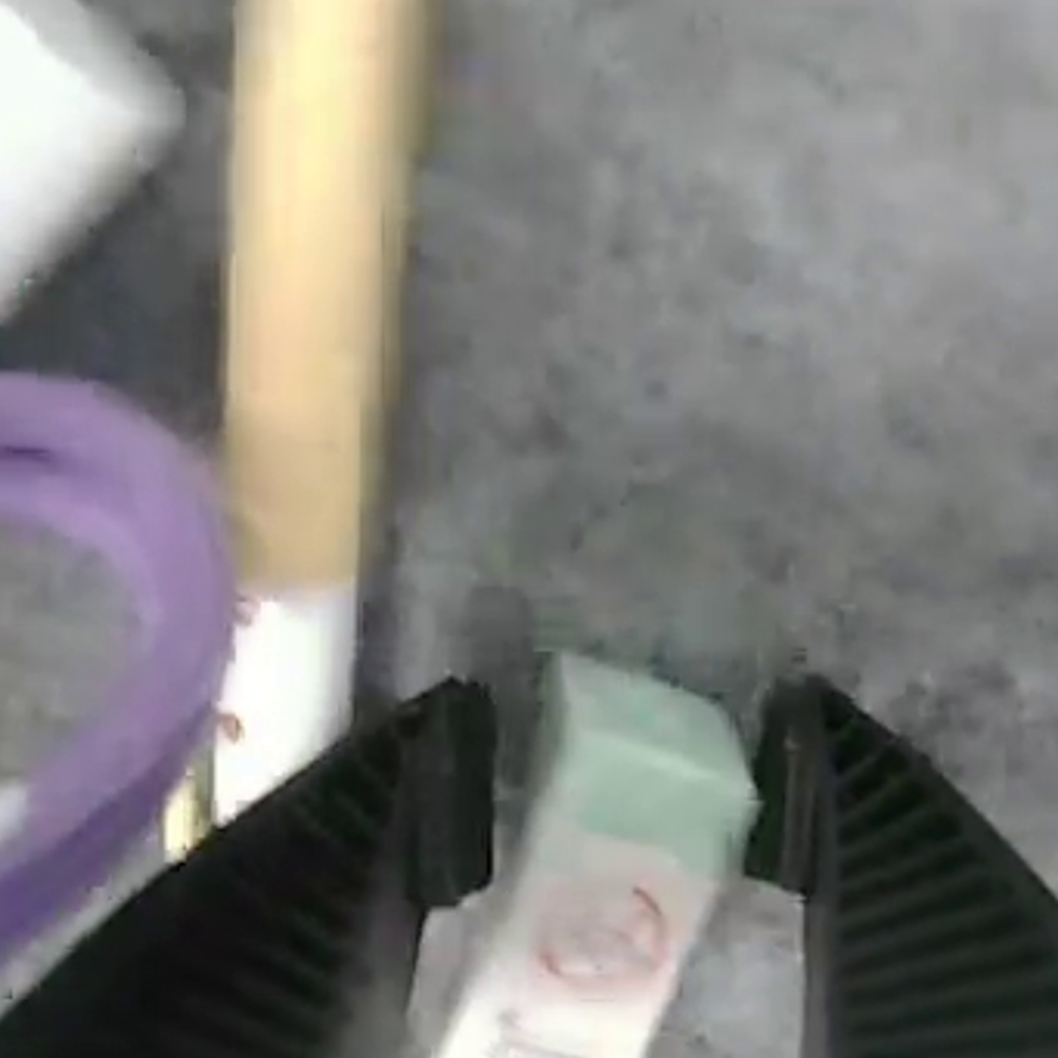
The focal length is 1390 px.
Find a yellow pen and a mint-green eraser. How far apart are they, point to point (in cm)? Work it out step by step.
Yellow pen: at (330, 162), depth ~ 10.7 cm
Mint-green eraser: at (584, 938), depth ~ 11.7 cm
Offset in the image plane ~ 6.5 cm
Depth offset = 11.7 - 10.7 = 1.0 cm
Total distance = sqrt(offset in the image plane**2 + depth offset**2) = sqrt(6.5**2 + 1.0**2) = 6.6 cm
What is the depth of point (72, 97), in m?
0.101
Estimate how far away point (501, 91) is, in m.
0.114
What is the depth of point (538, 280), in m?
0.117
